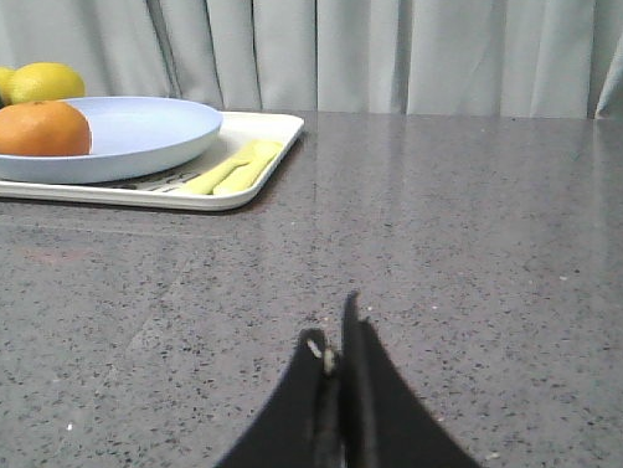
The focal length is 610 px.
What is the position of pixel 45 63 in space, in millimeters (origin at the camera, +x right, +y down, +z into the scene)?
(-285, -182, 659)

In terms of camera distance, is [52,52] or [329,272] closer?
[329,272]

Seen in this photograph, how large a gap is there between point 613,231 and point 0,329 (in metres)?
0.382

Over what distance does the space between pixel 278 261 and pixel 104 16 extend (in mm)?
527

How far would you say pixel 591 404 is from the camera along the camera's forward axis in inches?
10.16

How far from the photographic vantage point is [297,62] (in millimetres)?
747

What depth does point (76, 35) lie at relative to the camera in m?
0.762

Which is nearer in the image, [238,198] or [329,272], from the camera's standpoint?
[329,272]

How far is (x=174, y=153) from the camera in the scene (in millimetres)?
496

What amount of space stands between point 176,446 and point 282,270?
147 millimetres

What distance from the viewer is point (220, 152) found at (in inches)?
23.02

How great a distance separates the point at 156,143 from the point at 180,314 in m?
0.326

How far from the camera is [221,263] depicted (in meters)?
0.376

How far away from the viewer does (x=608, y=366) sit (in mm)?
281

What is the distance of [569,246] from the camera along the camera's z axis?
400 millimetres

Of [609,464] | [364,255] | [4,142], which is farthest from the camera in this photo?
[4,142]

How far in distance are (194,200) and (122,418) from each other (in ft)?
0.699

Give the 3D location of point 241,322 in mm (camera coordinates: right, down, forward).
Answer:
(-36, 45, 316)

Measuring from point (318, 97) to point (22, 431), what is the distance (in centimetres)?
58.8

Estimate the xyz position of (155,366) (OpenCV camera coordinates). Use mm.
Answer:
(-70, 60, 283)

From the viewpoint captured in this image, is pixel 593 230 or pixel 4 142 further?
pixel 4 142

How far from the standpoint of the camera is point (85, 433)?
245 mm

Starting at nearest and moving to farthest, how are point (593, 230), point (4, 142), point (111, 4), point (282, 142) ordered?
point (593, 230), point (4, 142), point (282, 142), point (111, 4)
